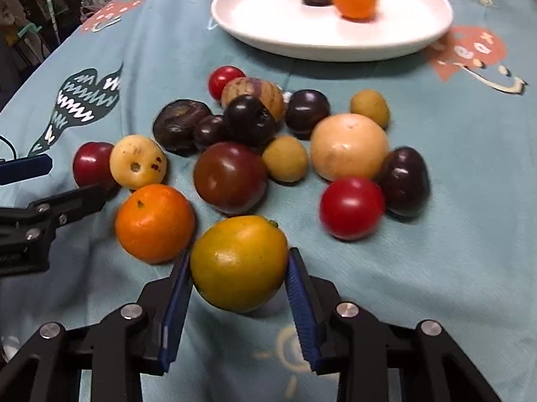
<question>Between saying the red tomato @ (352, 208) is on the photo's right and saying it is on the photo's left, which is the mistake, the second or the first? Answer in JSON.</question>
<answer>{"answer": "the second"}</answer>
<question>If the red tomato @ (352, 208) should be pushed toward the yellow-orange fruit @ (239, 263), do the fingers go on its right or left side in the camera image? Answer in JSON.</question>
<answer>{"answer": "right"}</answer>
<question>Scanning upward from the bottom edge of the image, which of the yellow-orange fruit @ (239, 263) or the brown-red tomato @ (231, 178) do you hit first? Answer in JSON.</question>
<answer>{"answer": "the yellow-orange fruit"}</answer>
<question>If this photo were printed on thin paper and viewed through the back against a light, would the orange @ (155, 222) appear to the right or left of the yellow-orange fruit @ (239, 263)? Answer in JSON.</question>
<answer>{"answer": "right"}</answer>
